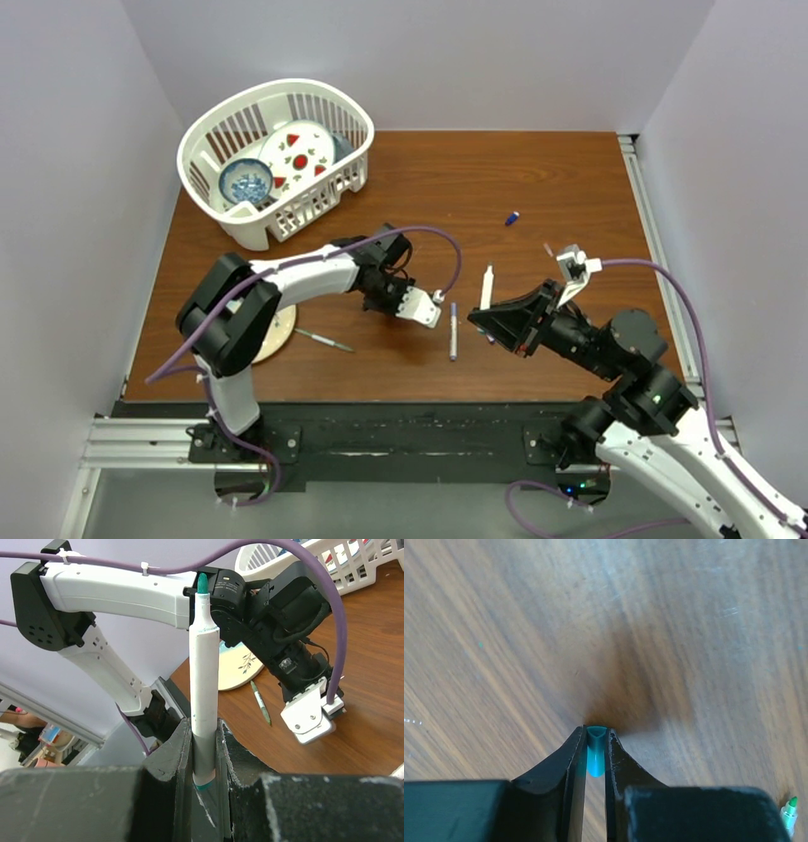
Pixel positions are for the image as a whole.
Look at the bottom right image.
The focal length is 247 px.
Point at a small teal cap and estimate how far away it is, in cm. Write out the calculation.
Location: (596, 756)
Opposite edges: (596, 726), (596, 777)
Span in pixels = 777 − 726 = 51 px
Actual span ≈ 3.0 cm
Distance = focal length × actual span / span in pixels = 247 × 3.0 / 51 = 14.5 cm
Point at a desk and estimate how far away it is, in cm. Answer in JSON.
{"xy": [669, 634], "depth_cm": 12.0}
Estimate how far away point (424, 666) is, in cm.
15.6
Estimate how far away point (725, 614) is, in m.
0.112
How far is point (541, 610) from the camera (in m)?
0.127
